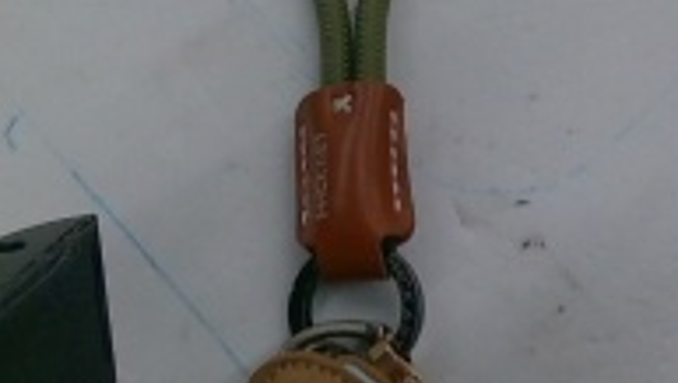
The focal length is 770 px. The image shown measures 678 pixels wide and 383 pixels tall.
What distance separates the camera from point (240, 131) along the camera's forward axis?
0.564 feet

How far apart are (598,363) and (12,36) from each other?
0.496ft

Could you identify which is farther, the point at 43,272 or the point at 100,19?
the point at 100,19

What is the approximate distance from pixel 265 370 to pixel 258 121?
5.9 cm

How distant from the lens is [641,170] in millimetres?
162

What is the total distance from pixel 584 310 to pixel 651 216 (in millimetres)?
26

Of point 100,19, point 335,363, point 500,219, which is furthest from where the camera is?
point 100,19

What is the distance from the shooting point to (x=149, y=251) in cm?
16.5

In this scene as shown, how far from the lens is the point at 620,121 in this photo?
16.6 cm

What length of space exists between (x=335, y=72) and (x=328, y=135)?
1.8 cm

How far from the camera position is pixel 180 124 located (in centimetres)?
17.4

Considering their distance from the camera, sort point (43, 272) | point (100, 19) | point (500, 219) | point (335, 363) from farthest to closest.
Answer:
1. point (100, 19)
2. point (500, 219)
3. point (335, 363)
4. point (43, 272)

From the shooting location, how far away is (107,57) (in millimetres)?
181

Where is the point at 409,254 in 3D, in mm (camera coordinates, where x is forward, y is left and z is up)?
(160, -15, -13)

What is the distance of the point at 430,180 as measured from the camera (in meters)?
0.165

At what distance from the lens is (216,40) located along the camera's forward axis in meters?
0.180

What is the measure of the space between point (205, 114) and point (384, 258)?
0.180 feet

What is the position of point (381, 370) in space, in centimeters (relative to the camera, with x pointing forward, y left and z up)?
(14.2, -0.8, -3.4)

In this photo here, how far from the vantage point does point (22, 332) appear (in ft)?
0.259

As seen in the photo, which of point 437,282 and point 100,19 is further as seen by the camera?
point 100,19

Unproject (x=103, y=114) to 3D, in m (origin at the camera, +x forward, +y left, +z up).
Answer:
(0.176, 0.053, 0.017)

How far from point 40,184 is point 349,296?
7.3cm

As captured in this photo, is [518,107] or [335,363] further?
[518,107]
